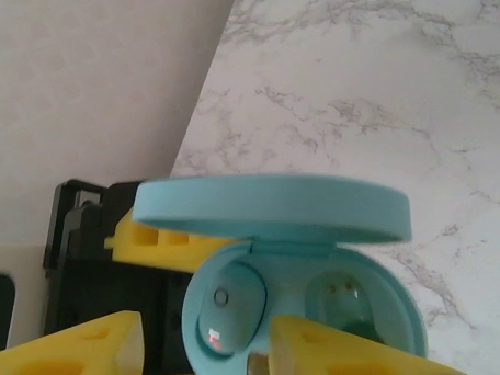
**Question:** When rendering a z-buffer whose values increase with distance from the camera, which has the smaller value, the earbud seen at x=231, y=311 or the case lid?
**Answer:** the case lid

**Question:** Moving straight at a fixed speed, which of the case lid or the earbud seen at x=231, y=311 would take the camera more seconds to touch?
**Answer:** the earbud

